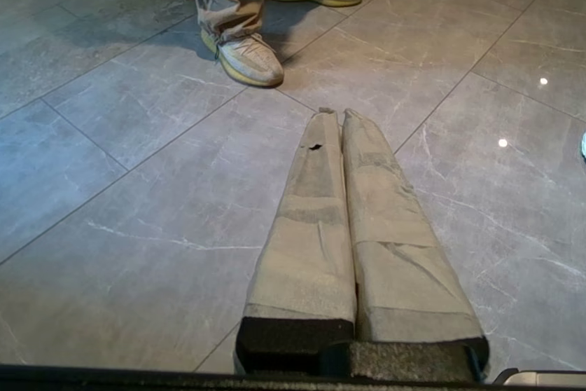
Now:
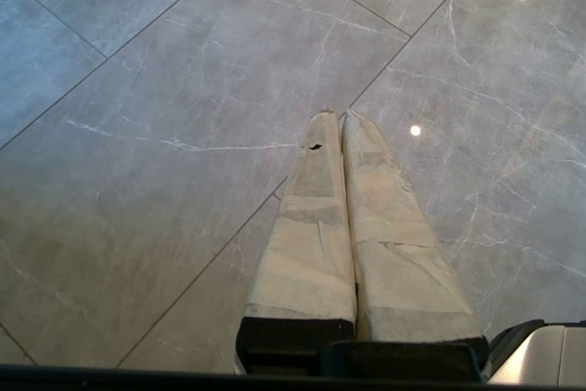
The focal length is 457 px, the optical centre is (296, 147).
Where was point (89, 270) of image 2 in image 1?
[94, 360]
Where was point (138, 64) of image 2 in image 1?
[155, 176]
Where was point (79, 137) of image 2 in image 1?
[97, 237]
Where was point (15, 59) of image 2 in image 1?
[48, 171]
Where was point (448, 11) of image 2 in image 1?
[422, 135]
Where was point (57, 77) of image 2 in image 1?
[83, 186]
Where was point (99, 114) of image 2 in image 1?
[117, 217]
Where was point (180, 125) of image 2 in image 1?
[190, 227]
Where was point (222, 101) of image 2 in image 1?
[228, 207]
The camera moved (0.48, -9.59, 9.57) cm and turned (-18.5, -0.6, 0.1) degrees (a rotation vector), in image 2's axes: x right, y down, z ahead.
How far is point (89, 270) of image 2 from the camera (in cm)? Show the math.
In image 1: (94, 360)
Lens distortion: small
Corrected for the turn = (94, 360) rotated by (18.5, 0.6, -0.1) degrees = (117, 199)
Disparity in y = 199 - 270 = -71 px
Pixels from centre = 199 - 147 = 52 px
Depth = (focal length * move down - pixels from centre * move ahead) / disparity = (457 * (-9.59) - 52 * 9.57) / (-71) = (-4382.63 - 497.64) / (-71) = -4880.27 / (-71) = 68.7 cm
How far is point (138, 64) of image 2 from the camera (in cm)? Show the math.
In image 1: (155, 176)
Lens distortion: small
Corrected for the turn = (155, 176) rotated by (18.5, 0.6, -0.1) degrees = (156, 26)
Disparity in y = 26 - 64 = -38 px
Pixels from centre = 26 - 147 = -121 px
Depth = (focal length * move down - pixels from centre * move ahead) / disparity = (457 * (-9.59) - (-121) * 9.57) / (-38) = (-4382.63 - (-1157.97)) / (-38) = -3224.66 / (-38) = 84.9 cm
